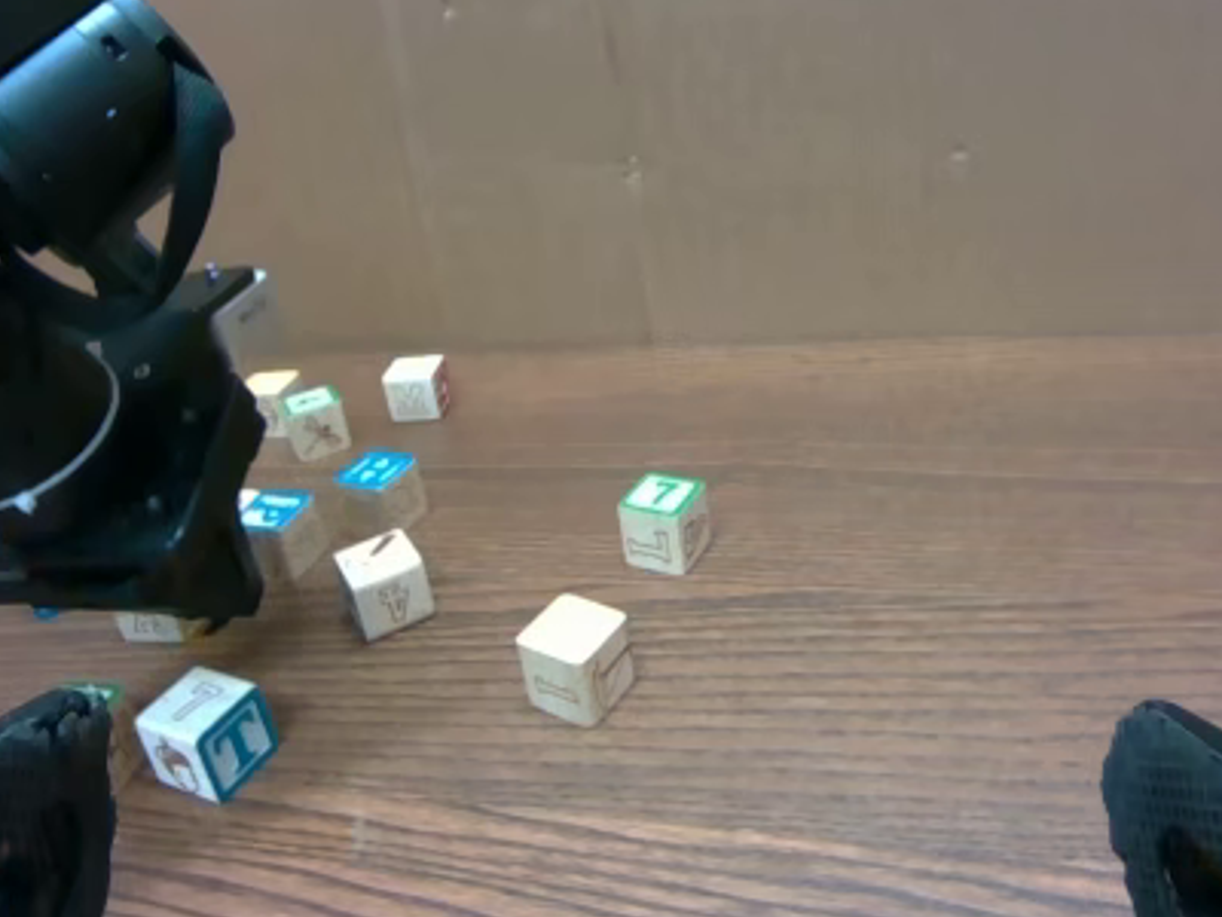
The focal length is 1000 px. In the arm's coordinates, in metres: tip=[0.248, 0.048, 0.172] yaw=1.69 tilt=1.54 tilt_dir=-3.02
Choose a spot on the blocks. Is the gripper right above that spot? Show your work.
Blocks: pixel (575, 661)
Spot straight below the gripper: below the image
Gap right in the image ≈ -0.041 m
Gap up in the image ≈ 0.193 m
Image right, in the arm's axes = (cos(yaw), sin(yaw)) = (cos(1.69), sin(1.69)) = (-0.119, 0.993)
Image up, in the arm's axes = (-sin(yaw), cos(yaw)) = (-0.993, -0.119)
Move = gap right × image right + gap up × image up = -0.041 × (-0.119, 0.993) + 0.193 × (-0.993, -0.119) = (-0.187, -0.064) m
Target = tip + move = (0.248, 0.048) + (-0.187, -0.064) = (0.061, -0.016) m
Length of the move = √((-0.187)² + (-0.064)²) = 0.198 m
Lined up (within 0.02 m)? 0.198 ≥ 0.02, so no
